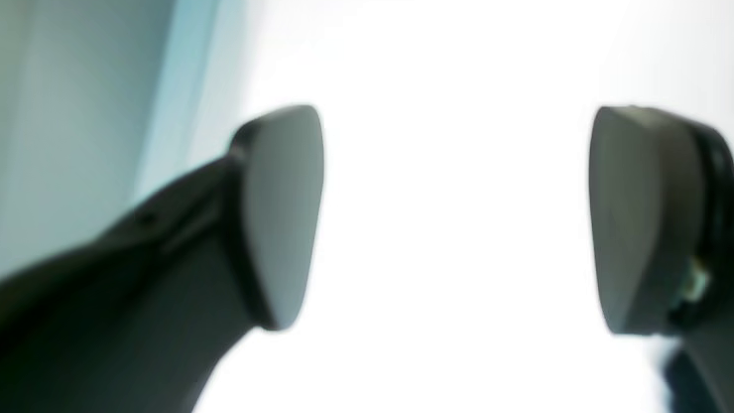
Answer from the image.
please estimate depth for the spot at column 402, row 294
[A] 127 centimeters [B] 31 centimeters [C] 63 centimeters [D] 255 centimeters
Answer: [B] 31 centimeters
Where along the depth axis is the spot at column 279, row 175, counting from the camera?
[A] 10 centimeters [B] 4 centimeters
Answer: [A] 10 centimeters
Quick one: depth of the spot at column 125, row 138?
[A] 50 centimeters [B] 77 centimeters [C] 33 centimeters [D] 119 centimeters
Answer: [A] 50 centimeters
Check which of the spot at column 471, row 80 and the spot at column 180, row 197 is farther from the camera.
[A] the spot at column 471, row 80 [B] the spot at column 180, row 197
Answer: [A] the spot at column 471, row 80
What's the depth of the spot at column 162, row 316 in this frame?
[A] 8 centimeters [B] 56 centimeters [C] 15 centimeters [D] 29 centimeters
Answer: [A] 8 centimeters
